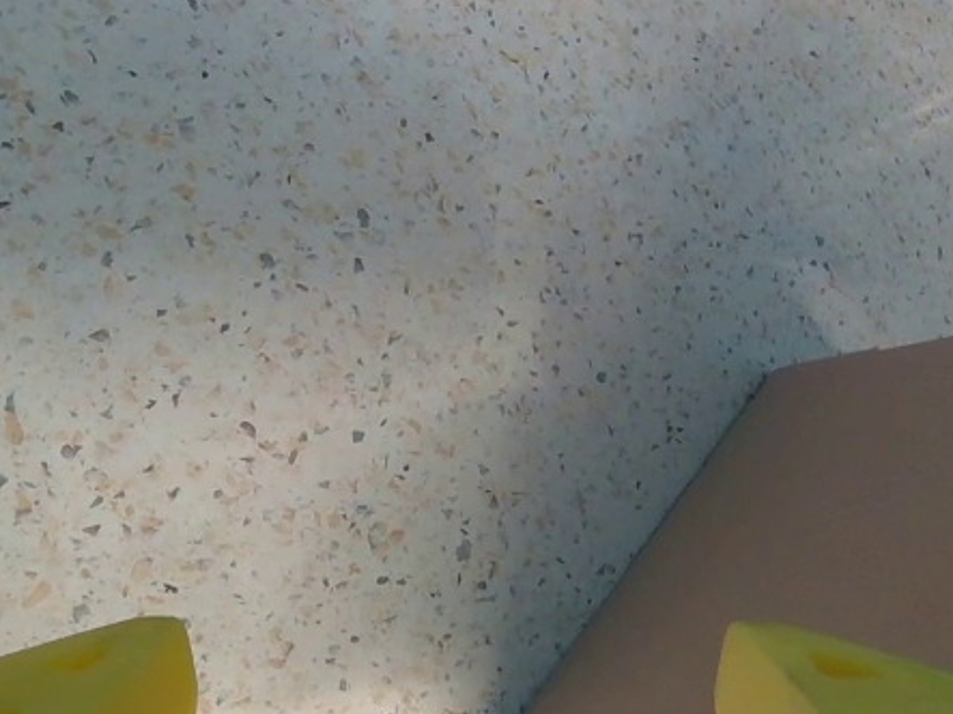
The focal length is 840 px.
Which direction and how far sideways to align the fingertips with the box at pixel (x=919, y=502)?
=> Right by 3.6 inches.
what's the forward distance to the box from the fingertips along the gripper's axis
=> 2.6 inches.
